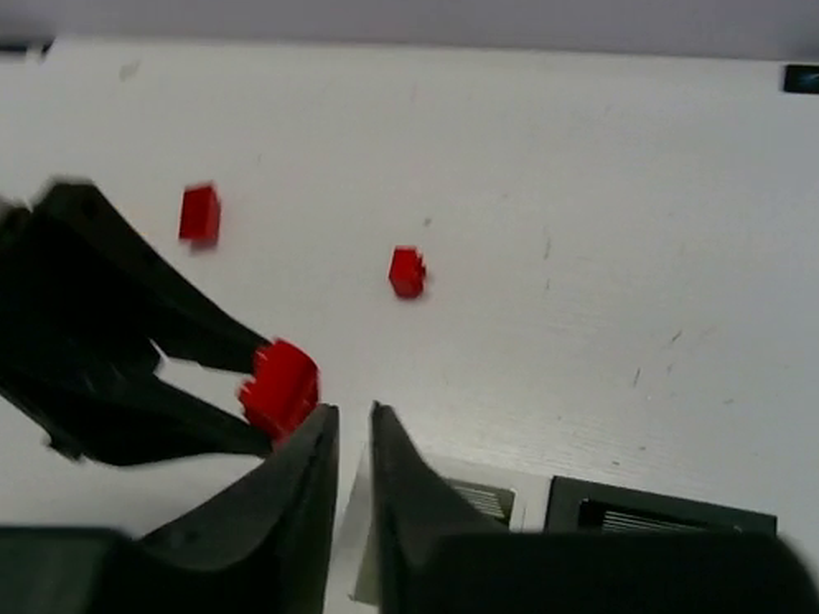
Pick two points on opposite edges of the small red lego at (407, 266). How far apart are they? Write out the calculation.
Actual size ≈ 4.2 cm
Endpoints: (407, 247), (407, 297)
Size in the image = 297 - 247 = 50 px
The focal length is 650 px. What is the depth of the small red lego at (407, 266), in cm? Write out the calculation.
Depth = focal length · actual size / size in the image = 650 · 4.2 / 50 = 54.6 cm
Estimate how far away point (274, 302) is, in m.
0.596
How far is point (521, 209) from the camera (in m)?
0.575
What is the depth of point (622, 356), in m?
0.497
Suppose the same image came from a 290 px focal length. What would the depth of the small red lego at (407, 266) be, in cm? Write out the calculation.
Depth = focal length · actual size / size in the image = 290 · 4.2 / 50 = 24.4 cm
